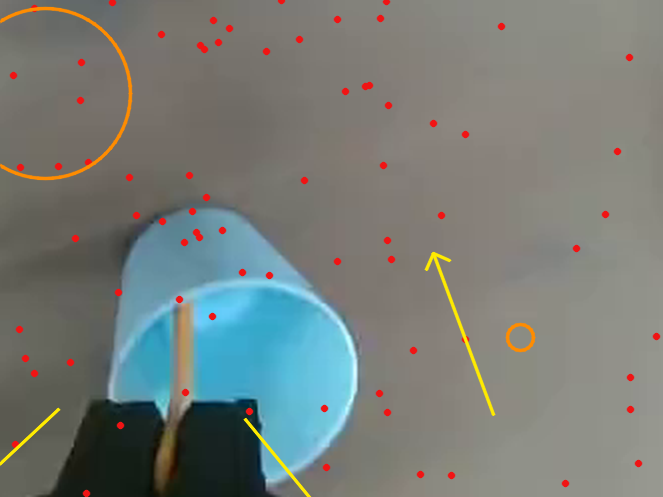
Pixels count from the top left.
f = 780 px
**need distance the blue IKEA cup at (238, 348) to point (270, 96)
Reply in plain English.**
Looks like 97 mm.

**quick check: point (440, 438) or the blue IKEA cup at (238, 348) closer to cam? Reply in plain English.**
The blue IKEA cup at (238, 348).

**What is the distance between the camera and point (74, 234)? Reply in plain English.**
281 mm, roughly.

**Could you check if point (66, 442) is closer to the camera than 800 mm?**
yes

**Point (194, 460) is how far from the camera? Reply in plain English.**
124 mm from the camera.

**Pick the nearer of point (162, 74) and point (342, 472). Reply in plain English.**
point (162, 74)

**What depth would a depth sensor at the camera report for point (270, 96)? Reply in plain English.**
284 mm, roughly.

